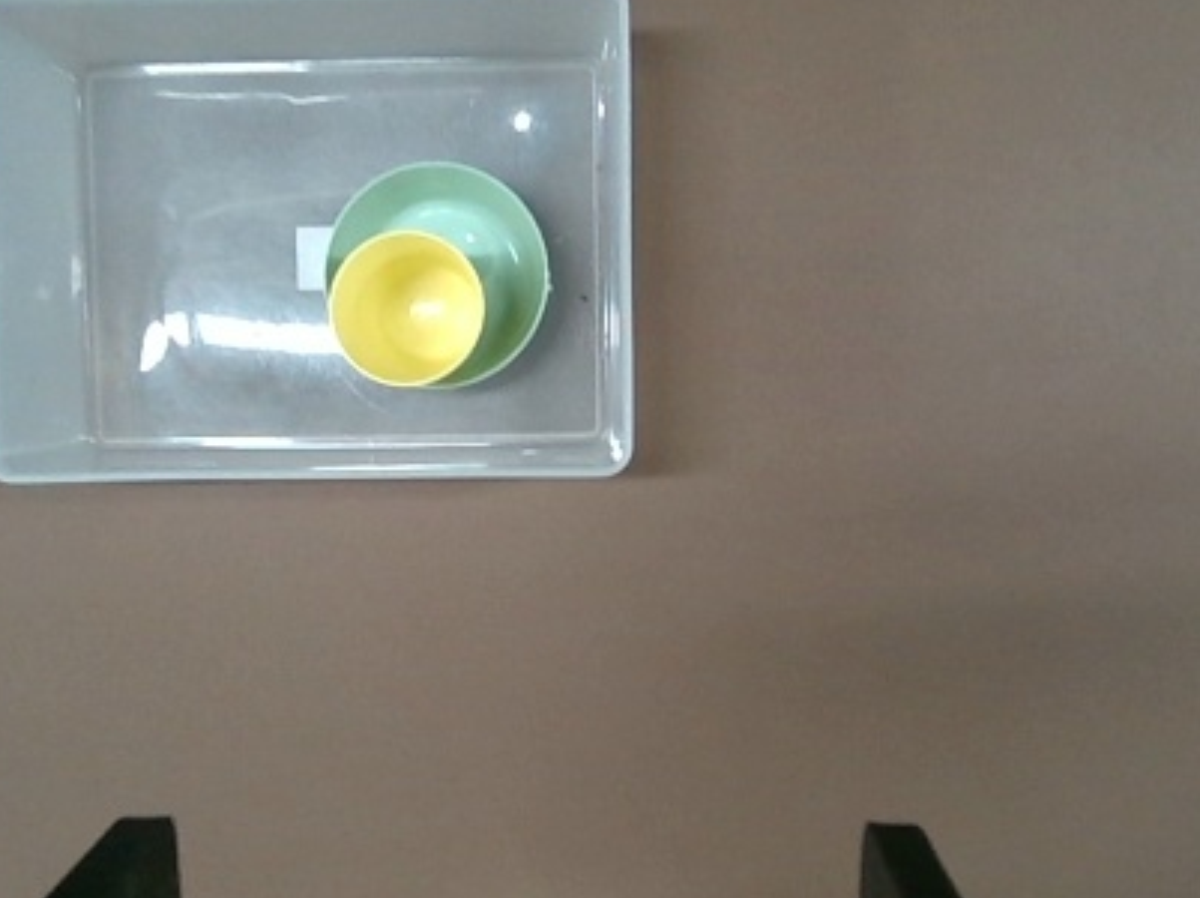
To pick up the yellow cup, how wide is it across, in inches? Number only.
3.0

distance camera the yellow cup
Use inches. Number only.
23.1

